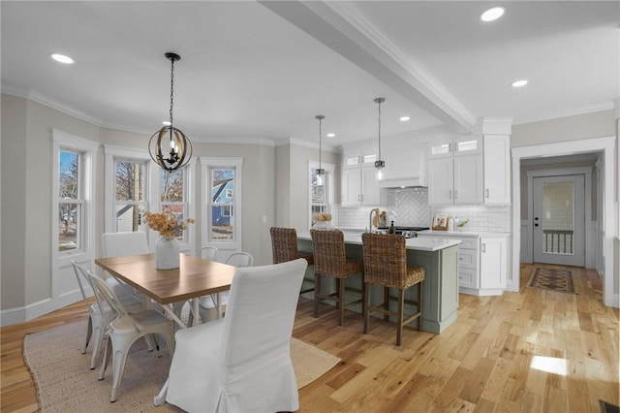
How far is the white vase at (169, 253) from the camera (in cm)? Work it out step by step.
Edges: (163, 236), (163, 270)
Actual size: about 30.7 cm
Size in pixels = 270 - 236 = 34 px
Focal length: about 310 px
Depth = focal length * actual size / size in pixels = 310 * 30.7 / 34 = 279.9 cm
